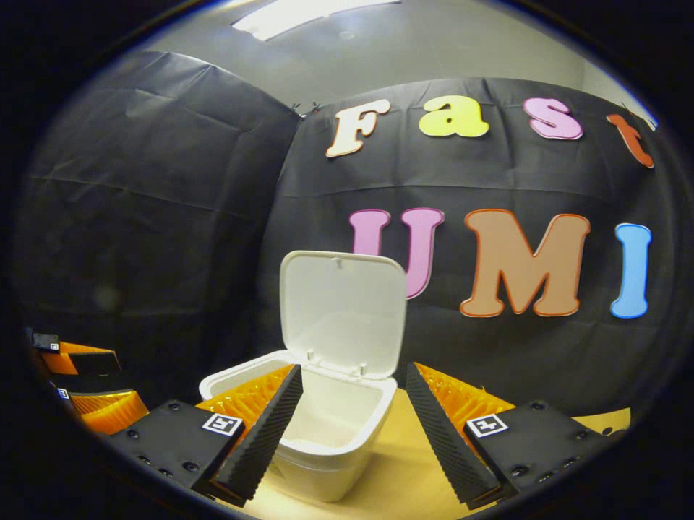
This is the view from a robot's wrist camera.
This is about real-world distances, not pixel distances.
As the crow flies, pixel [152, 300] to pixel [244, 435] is 1.055 m.
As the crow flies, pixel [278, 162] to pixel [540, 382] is 1.458 m.
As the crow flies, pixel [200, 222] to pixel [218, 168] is 0.313 m.
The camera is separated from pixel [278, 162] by 1.098 m.
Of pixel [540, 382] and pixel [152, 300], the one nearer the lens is pixel [540, 382].
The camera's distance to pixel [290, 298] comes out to 0.387 m.
